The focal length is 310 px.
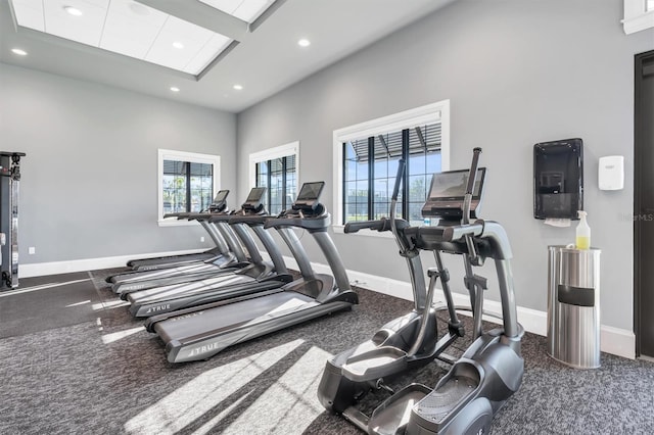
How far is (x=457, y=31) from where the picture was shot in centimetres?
344

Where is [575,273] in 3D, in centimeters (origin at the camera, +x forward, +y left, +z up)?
(229, -184, -41)

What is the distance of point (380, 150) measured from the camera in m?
4.59

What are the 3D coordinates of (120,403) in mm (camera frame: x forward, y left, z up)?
(1843, 1232, -1110)

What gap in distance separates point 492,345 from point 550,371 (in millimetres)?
819

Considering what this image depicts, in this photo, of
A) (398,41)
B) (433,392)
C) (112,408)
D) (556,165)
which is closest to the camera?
(433,392)

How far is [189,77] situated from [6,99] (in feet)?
9.37

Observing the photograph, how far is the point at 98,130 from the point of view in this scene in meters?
5.85

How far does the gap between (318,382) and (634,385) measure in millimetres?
2062

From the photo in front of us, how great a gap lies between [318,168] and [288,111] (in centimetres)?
149

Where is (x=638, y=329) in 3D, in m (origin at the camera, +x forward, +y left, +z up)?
(2.40, -2.41, -0.87)

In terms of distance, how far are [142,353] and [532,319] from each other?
343 cm

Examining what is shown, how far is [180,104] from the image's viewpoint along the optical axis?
22.2 feet

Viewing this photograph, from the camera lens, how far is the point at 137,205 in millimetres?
6297

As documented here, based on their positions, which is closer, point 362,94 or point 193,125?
point 362,94

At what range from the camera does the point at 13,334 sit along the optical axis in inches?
113

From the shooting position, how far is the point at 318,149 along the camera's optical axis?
527cm

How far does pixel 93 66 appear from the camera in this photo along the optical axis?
16.8 ft

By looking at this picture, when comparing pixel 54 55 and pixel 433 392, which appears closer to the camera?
pixel 433 392

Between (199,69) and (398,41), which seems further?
(199,69)

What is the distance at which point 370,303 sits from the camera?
380cm

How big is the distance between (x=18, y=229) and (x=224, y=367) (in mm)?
5273

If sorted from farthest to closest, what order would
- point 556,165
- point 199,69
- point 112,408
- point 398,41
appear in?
1. point 199,69
2. point 398,41
3. point 556,165
4. point 112,408
